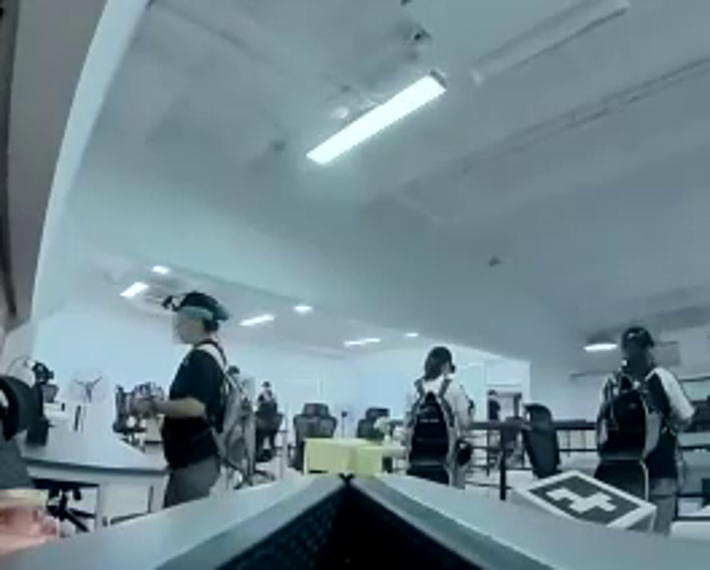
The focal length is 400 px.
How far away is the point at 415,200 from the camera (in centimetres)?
442.8

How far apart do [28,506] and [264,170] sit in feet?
12.542

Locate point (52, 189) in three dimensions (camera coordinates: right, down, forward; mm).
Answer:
(-675, -210, 770)

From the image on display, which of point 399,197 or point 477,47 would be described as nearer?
point 477,47

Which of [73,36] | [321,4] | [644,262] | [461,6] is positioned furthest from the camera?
[644,262]

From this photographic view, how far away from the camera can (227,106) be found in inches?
111.29

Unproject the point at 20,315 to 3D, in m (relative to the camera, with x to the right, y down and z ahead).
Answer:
(-2.245, 0.219, 2.275)

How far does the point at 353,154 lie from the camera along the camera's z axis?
3694 millimetres

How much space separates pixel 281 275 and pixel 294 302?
0.308 meters

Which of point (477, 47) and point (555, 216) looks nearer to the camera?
point (477, 47)

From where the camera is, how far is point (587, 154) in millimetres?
3406

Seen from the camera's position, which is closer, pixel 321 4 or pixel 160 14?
pixel 160 14

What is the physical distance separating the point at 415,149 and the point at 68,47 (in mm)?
3460

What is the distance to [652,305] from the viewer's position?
547.6 cm

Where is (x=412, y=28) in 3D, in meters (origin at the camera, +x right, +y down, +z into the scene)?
(0.359, -1.602, 2.250)

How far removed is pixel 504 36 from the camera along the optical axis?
1.844 metres

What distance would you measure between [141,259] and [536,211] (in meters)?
4.048

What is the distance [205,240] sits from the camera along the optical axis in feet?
11.528

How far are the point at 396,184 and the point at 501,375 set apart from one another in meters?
3.259

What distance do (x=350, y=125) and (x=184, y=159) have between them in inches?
65.79

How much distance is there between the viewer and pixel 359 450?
3804 mm

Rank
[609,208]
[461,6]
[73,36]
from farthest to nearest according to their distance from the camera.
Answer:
[609,208]
[461,6]
[73,36]

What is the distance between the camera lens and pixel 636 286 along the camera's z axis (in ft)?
17.229
